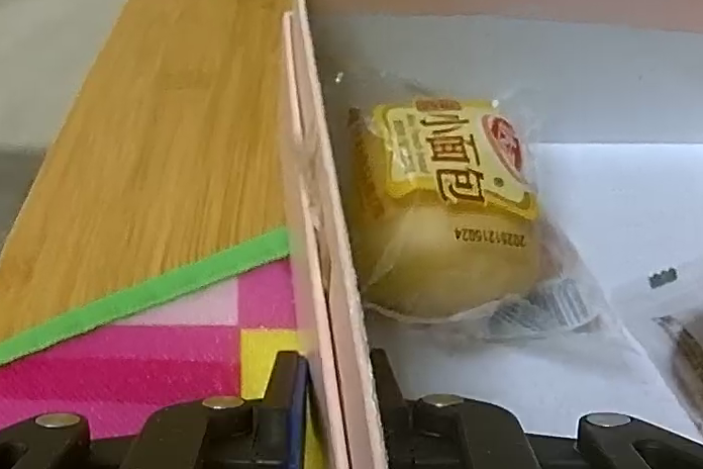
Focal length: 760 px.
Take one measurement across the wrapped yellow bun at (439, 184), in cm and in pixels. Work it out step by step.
Actual size ≈ 6.1 cm
Edge pixels: (428, 98), (457, 318)
Size in pixels = √((457 − 428)² + (318 − 98)²) = 222 px
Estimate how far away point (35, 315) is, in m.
0.204
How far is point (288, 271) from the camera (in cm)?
21.6
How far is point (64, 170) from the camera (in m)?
0.259
